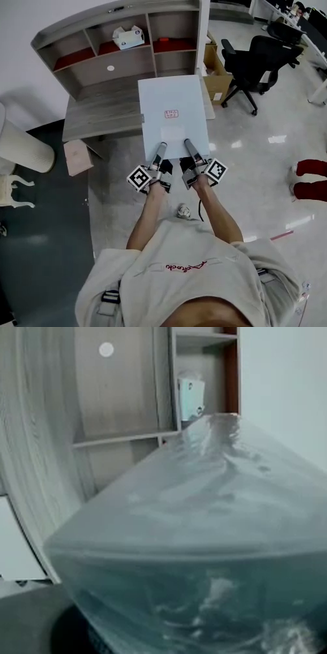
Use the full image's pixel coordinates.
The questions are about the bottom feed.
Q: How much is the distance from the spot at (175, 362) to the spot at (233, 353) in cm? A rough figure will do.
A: approximately 22 centimetres
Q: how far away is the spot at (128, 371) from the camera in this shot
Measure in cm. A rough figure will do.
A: approximately 64 centimetres
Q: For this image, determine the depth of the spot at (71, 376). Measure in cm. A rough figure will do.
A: approximately 59 centimetres
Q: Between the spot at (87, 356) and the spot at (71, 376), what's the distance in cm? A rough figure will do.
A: approximately 10 centimetres
